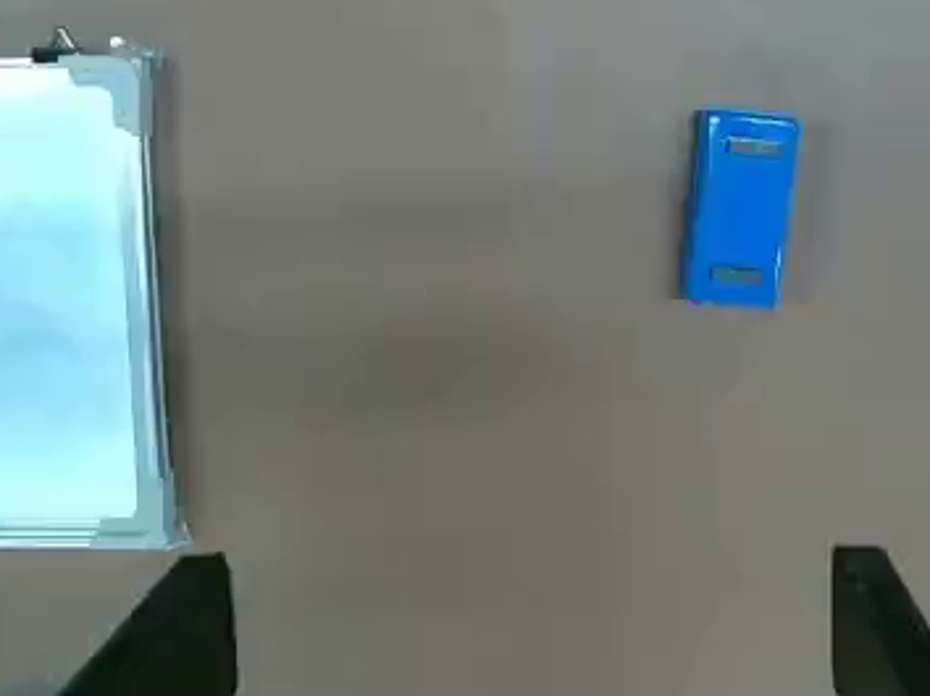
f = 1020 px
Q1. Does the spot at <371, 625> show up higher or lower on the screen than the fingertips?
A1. lower

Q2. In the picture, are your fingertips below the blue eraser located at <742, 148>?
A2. yes

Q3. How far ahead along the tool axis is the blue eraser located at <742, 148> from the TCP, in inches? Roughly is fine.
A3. 16

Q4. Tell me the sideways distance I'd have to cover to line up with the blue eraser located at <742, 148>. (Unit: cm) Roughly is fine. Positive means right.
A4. 9

